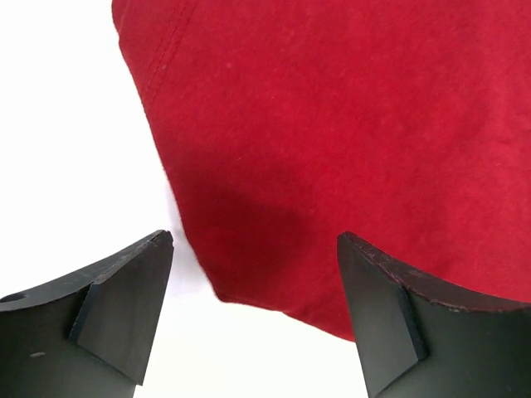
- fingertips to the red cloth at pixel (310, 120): 6.7 cm.
